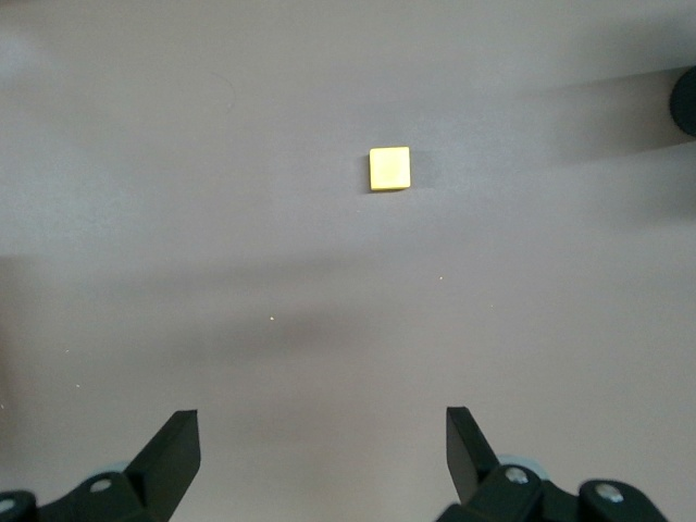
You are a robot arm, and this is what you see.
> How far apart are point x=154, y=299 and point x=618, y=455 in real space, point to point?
around 70.9 cm
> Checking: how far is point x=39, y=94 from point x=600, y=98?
around 75.9 cm
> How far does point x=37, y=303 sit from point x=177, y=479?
around 63.0 cm
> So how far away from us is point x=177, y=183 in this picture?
around 58.6 cm
